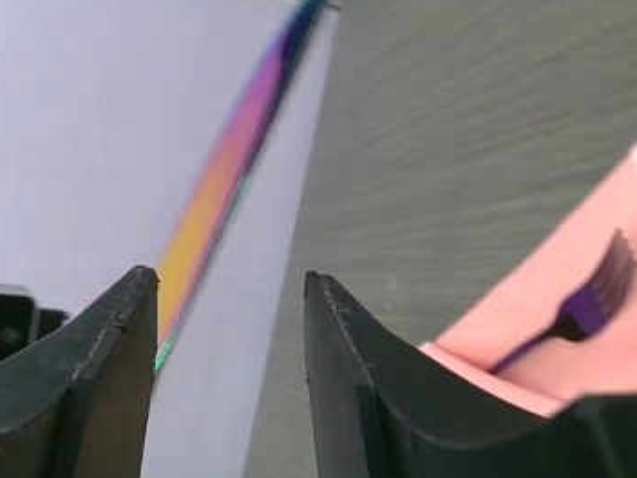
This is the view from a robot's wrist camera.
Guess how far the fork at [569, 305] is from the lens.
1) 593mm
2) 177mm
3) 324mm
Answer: 3
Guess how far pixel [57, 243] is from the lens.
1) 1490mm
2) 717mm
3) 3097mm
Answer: 2
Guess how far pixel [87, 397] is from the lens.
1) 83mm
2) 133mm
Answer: 1
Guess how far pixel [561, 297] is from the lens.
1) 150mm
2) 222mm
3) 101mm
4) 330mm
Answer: 4
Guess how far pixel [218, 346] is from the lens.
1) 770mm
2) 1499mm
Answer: 1
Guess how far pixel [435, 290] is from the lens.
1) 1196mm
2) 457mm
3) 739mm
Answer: 2
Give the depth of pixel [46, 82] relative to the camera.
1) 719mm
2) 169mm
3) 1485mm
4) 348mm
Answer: 1
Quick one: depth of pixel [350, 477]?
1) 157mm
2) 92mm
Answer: 2
